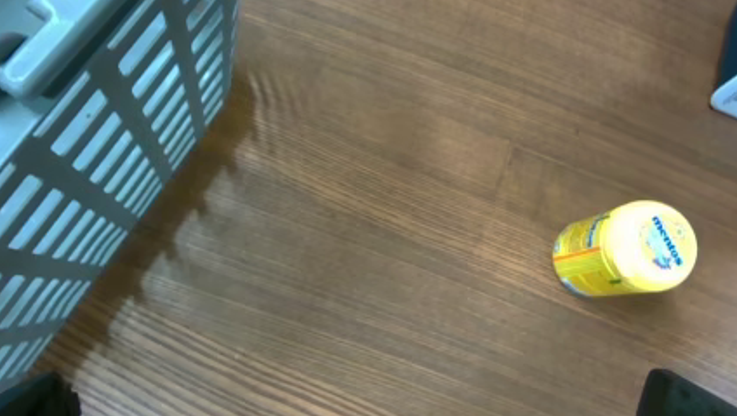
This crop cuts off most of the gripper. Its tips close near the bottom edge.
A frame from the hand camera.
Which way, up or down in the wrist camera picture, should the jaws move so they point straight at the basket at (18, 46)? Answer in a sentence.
Aiming the end effector at the basket requires, in the camera image, a move up.
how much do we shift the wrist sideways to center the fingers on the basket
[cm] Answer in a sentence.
Compared with the fingertips, the basket sits off to the side by 7.6 centimeters left.
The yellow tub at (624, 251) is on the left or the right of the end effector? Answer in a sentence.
To center on the yellow tub, the arm must translate right.
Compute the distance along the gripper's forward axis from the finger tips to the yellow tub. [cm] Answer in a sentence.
The approach-axis offset between the TCP and the yellow tub is 22.4 centimeters.
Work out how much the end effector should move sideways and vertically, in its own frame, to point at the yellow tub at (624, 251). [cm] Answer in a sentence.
To line the gripper up with the yellow tub at (624, 251) in its own frame, it should move 16.4 centimeters right and 10.6 centimeters down.
